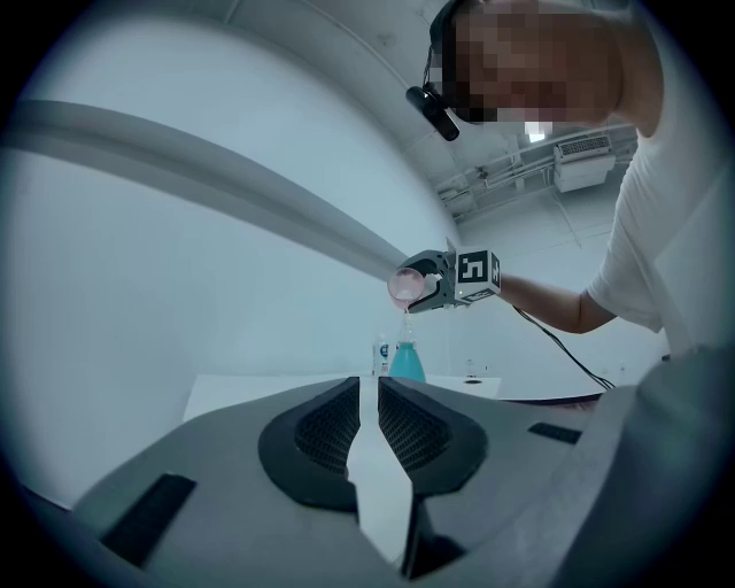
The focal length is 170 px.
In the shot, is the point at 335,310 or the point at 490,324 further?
the point at 490,324

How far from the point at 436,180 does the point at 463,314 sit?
1.984 m

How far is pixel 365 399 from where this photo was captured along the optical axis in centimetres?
39.6

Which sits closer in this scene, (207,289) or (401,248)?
(207,289)

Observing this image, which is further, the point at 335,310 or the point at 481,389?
the point at 335,310

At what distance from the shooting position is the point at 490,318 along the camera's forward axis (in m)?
2.194

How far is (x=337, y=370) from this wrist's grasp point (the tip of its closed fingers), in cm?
74.4

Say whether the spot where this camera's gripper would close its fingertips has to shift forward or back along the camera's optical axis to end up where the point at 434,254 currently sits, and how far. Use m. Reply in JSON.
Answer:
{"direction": "forward", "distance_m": 0.225}

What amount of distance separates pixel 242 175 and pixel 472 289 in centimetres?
86.9

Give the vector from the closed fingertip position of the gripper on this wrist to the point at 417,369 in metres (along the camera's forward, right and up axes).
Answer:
(0.162, 0.073, -0.073)

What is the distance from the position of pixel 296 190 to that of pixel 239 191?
25.6 cm

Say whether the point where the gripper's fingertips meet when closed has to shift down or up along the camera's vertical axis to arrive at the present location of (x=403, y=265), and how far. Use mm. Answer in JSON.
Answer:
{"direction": "up", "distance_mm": 114}

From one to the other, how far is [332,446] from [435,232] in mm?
1994

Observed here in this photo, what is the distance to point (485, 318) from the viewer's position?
224.5 cm

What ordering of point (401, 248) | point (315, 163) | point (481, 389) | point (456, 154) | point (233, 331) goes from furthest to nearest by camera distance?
point (456, 154)
point (401, 248)
point (315, 163)
point (233, 331)
point (481, 389)

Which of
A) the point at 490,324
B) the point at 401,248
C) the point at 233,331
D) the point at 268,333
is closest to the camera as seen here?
the point at 233,331

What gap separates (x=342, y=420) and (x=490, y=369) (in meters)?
2.713

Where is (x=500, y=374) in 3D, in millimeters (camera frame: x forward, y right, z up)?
(1890, 1764, -1097)

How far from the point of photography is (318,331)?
0.749 meters

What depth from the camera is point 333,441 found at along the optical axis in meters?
0.081

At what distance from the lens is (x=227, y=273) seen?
1.712 feet

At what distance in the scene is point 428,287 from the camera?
34.7 cm

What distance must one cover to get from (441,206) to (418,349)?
6.965 ft

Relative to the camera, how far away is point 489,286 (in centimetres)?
22.9

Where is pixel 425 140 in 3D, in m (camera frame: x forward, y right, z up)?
(1.591, 0.659, 1.799)

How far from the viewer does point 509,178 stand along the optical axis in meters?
1.894

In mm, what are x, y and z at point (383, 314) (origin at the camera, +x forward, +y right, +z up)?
(1093, 88, -130)
